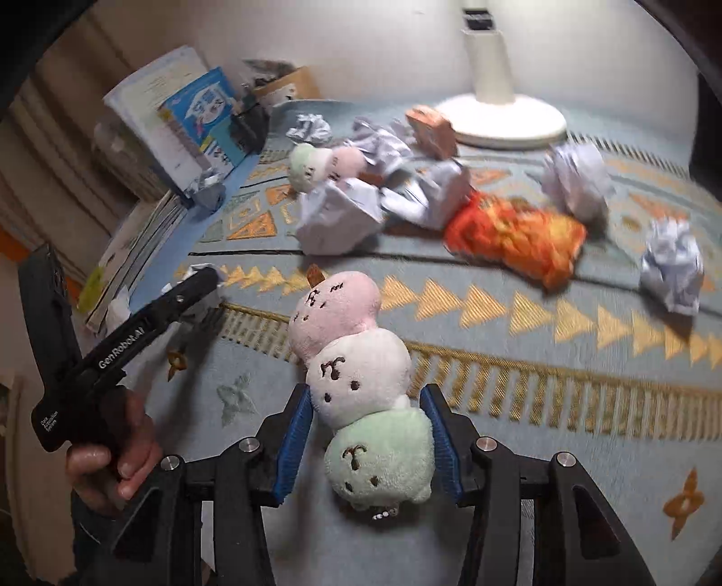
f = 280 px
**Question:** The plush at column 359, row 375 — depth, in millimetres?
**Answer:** 105

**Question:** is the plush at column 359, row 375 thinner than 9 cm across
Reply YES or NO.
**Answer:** YES

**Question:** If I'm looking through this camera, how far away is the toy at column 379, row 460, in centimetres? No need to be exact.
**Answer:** 9

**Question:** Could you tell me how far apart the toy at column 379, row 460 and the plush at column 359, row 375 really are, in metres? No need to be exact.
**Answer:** 0.03

